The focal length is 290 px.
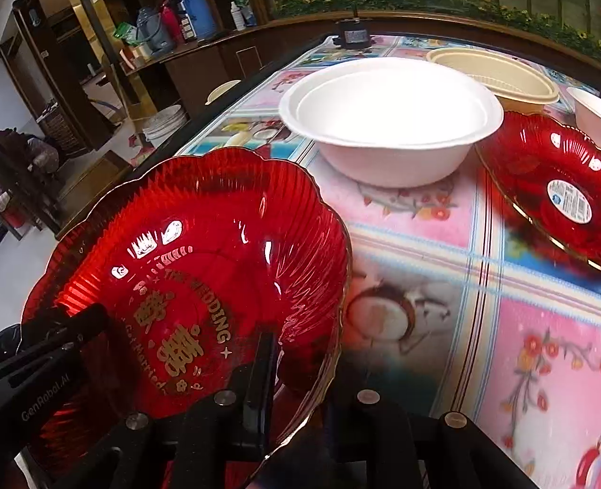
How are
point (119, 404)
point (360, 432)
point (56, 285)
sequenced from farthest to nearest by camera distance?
point (56, 285)
point (119, 404)
point (360, 432)

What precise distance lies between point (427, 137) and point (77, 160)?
4173 millimetres

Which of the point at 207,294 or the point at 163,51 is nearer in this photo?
the point at 207,294

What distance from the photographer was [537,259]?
0.419ft

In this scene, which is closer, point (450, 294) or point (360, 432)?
point (360, 432)

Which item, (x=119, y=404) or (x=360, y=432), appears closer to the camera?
(x=360, y=432)

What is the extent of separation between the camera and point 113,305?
167mm

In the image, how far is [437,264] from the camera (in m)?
0.14

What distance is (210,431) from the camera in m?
0.06

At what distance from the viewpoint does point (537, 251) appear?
13.1 cm

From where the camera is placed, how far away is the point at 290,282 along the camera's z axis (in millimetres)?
148

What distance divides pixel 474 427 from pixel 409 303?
0.08 metres

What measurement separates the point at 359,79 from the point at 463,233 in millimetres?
149

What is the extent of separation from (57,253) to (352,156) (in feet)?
0.67

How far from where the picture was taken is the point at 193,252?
179 mm

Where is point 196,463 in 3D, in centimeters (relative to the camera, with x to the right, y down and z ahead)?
(-2.3, 4.7, 4.7)

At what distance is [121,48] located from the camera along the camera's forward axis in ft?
4.26

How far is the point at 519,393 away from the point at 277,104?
1.123 ft

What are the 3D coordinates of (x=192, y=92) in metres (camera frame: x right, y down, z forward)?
(-0.593, -0.867, 1.400)

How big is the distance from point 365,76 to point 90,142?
381.4 centimetres

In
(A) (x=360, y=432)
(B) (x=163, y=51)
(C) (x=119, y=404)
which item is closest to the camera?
(A) (x=360, y=432)

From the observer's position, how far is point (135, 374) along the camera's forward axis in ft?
0.44

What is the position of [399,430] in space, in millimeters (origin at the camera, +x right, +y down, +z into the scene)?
(25, 46, 59)
